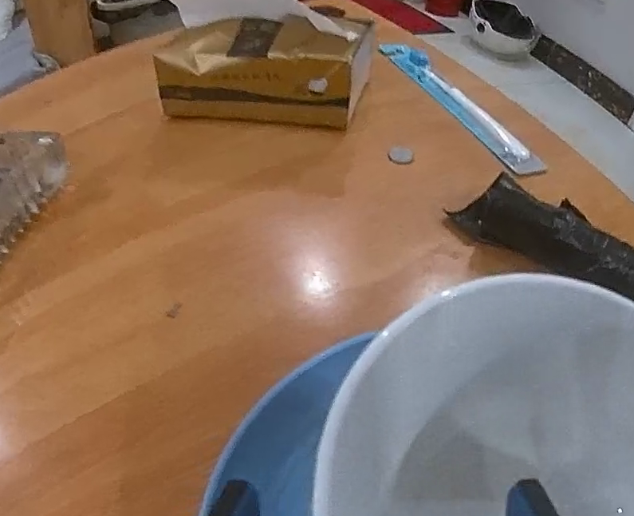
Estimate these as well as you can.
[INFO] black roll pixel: (554, 232)
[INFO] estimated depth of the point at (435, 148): 36.5 centimetres
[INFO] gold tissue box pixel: (263, 73)
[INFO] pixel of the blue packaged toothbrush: (466, 105)
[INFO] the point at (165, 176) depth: 34.3 centimetres
